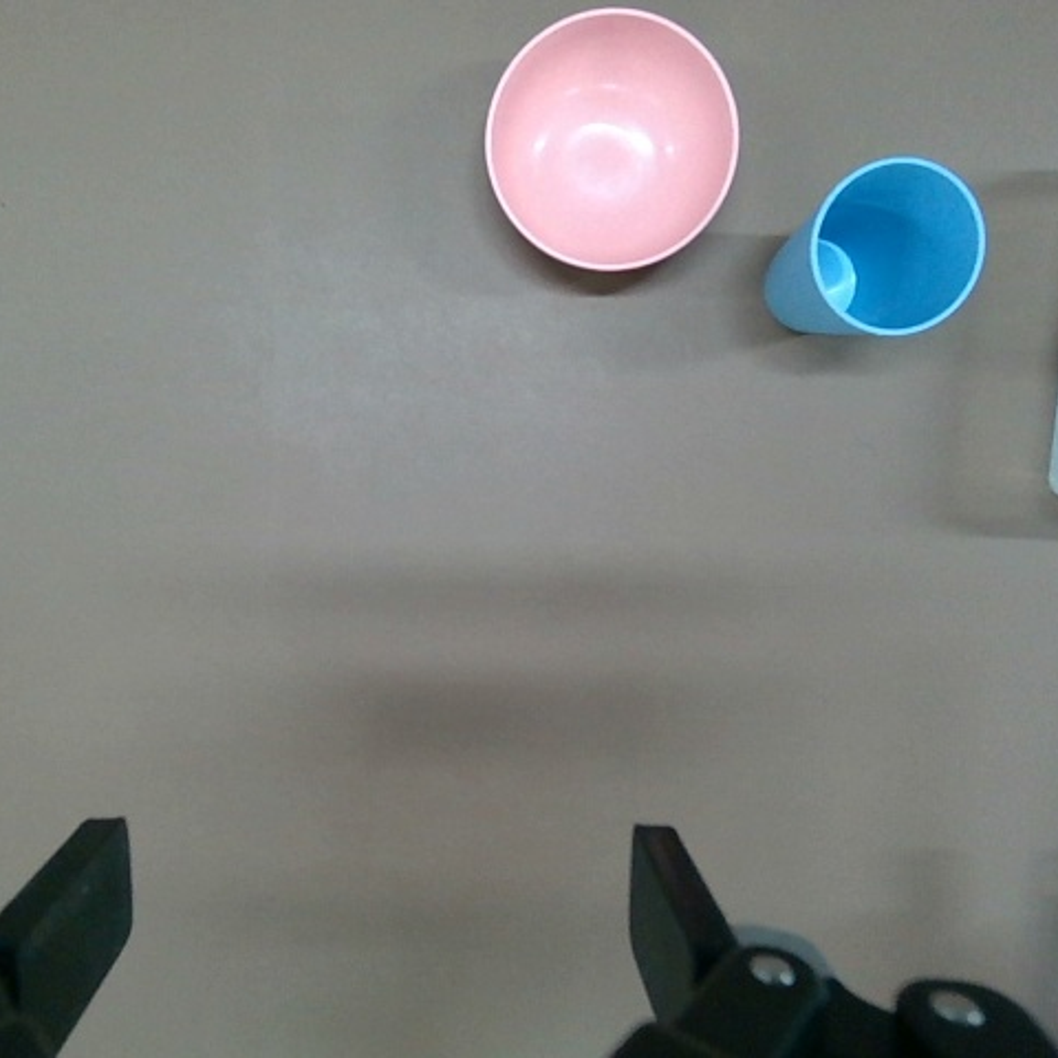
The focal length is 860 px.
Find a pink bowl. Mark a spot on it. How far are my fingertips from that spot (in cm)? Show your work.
Where the fingertips would meet: at (388, 843), depth ≈ 16.4 cm
Pink bowl: at (611, 115), depth ≈ 48.7 cm
Forward = object depth - fingertip depth = 48.7 - 16.4 = 32.3 cm
Right of the fingertips ≈ 10.7 cm
Down from the fingertips ≈ -29.9 cm
Total distance = √(forward² + right² + down²) = √(32.3² + 10.7² + (-29.9)²) = 45.3 cm
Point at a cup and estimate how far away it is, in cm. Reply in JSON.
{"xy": [887, 258], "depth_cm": 47.0}
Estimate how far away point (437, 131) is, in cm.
50.7
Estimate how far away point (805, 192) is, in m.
0.505
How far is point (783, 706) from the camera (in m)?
0.542
